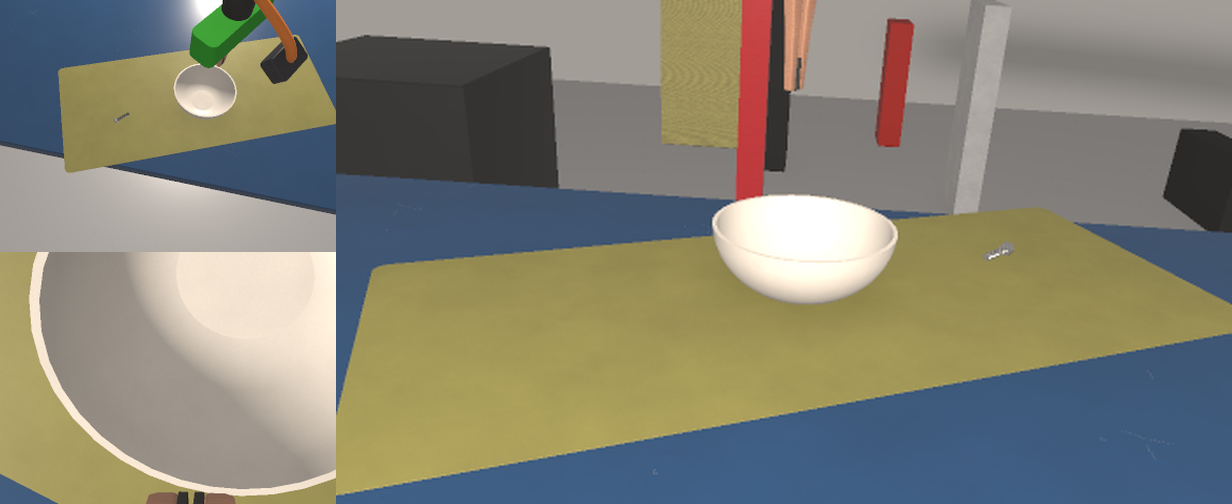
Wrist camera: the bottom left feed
Operator: The bowl located at [240, 305] — depth (cm)? Number only.
Robot: 25.1
Operator: Tell me the distance from the viewpoint to point [214, 463]. (Unit: cm) Number only.
Robot: 25.0
Operator: Find the distance between point [234, 384] and the camera. (Unit: cm) Number only.
Robot: 26.2
Operator: Find the distance between the bowl located at [240, 305] and point [101, 457]. (Unit: cm) Number only.
Robot: 9.5
Operator: Say the depth of point [232, 361]. (Unit: cm) Number only.
Robot: 26.3
